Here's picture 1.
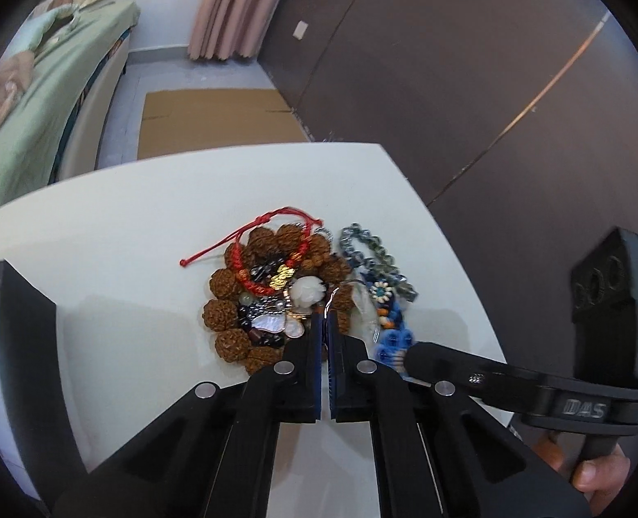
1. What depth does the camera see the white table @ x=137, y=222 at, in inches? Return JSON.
{"estimate_in": 5.4}
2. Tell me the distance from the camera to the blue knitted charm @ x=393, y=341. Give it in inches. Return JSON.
{"estimate_in": 5.6}
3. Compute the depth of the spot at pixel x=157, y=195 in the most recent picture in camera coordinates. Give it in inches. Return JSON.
{"estimate_in": 5.9}
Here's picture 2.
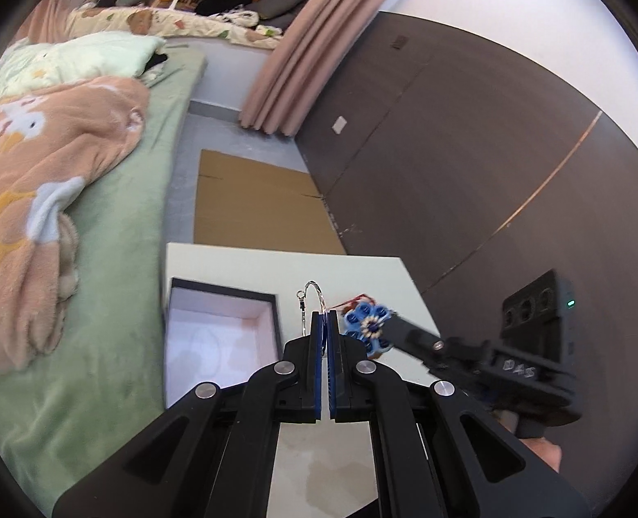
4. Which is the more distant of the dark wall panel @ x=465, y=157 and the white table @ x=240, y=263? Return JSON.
{"estimate": "dark wall panel"}
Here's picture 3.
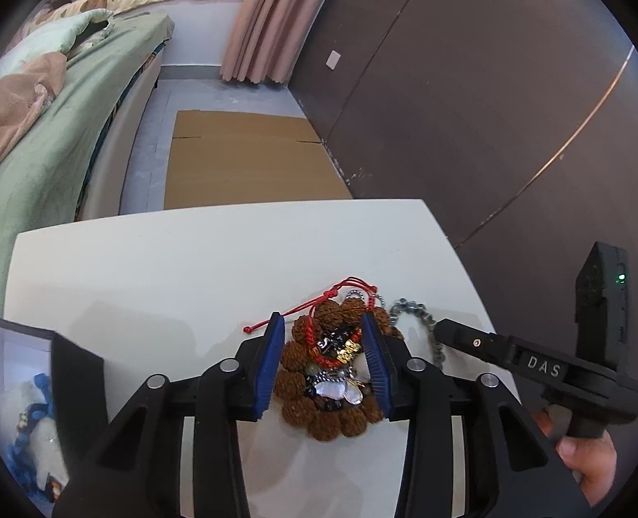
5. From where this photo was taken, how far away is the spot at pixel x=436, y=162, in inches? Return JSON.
{"estimate_in": 25.3}
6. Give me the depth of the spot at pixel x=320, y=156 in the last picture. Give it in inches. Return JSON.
{"estimate_in": 42.4}
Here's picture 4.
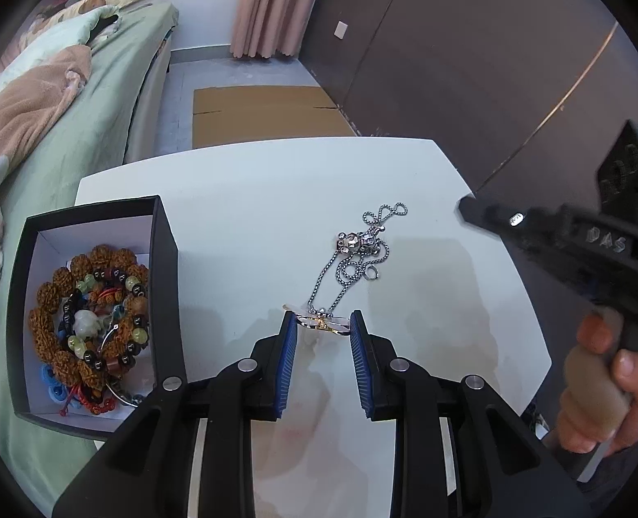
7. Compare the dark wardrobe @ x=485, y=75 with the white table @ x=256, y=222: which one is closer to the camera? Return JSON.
{"estimate": "white table"}
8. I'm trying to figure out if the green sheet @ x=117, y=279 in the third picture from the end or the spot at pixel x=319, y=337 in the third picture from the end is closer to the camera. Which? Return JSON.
{"estimate": "spot at pixel x=319, y=337 in the third picture from the end"}
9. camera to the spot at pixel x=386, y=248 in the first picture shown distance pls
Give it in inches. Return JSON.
{"estimate_in": 8.4}
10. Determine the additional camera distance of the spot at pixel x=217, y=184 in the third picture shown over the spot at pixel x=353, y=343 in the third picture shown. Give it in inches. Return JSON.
{"estimate_in": 25.1}
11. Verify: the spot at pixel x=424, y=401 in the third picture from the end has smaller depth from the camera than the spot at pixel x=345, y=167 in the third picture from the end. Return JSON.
{"estimate": true}
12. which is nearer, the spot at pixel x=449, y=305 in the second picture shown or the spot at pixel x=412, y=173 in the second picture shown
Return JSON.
{"estimate": "spot at pixel x=449, y=305 in the second picture shown"}
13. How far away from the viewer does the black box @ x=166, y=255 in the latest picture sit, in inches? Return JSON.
{"estimate_in": 4.7}
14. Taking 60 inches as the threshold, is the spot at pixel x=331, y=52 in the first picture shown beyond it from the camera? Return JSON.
{"estimate": false}
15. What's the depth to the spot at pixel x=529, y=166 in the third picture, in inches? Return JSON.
{"estimate_in": 15.9}
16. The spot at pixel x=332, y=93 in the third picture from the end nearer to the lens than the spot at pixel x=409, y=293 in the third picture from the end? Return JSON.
{"estimate": false}
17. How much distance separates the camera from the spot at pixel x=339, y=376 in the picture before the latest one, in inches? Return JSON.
{"estimate_in": 5.7}
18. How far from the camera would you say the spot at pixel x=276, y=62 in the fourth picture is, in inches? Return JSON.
{"estimate_in": 48.5}
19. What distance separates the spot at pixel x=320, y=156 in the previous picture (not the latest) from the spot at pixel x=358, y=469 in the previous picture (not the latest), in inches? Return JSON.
{"estimate_in": 44.5}
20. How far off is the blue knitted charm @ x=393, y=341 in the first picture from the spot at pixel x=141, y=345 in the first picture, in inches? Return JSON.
{"estimate_in": 5.8}
